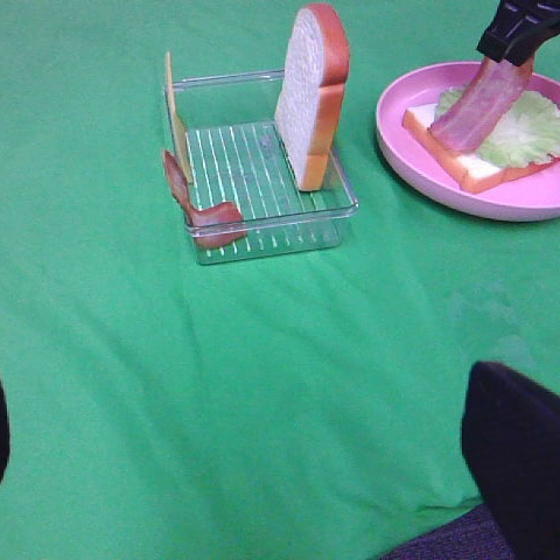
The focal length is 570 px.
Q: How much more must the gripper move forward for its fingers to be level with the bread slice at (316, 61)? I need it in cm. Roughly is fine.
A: Roughly 36cm
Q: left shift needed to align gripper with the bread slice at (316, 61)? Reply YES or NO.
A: NO
